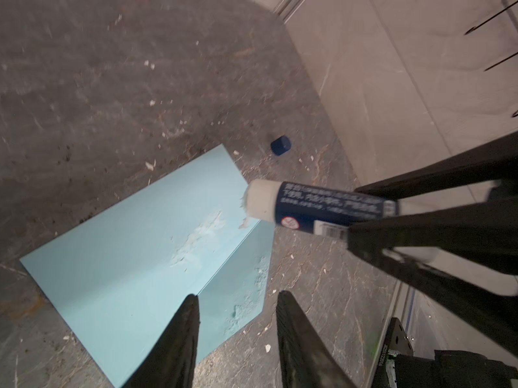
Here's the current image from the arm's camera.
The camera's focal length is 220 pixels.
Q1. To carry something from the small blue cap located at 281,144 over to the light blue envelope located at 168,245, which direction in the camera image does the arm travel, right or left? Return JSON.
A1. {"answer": "left"}

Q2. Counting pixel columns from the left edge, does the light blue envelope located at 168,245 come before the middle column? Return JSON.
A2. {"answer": "yes"}

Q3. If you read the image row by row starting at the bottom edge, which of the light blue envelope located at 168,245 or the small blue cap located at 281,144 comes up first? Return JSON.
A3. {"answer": "the light blue envelope"}

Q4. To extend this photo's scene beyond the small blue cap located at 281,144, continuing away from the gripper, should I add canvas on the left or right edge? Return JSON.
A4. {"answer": "right"}

